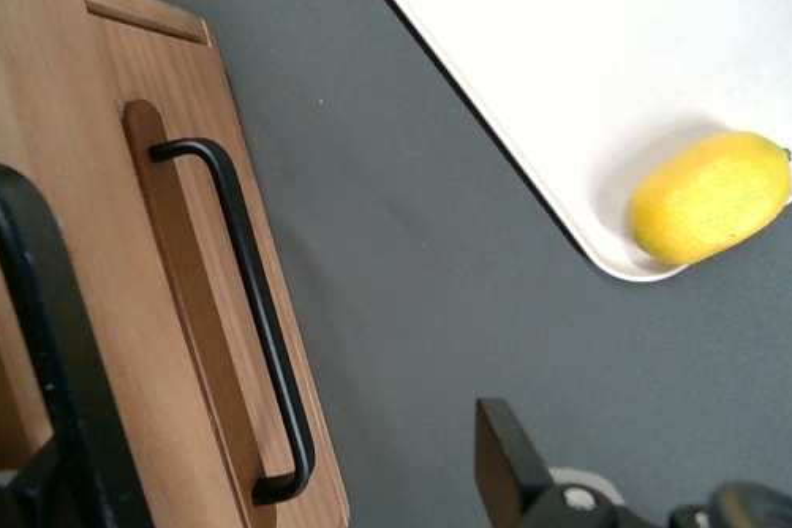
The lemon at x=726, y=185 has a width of 5.2 centimetres.
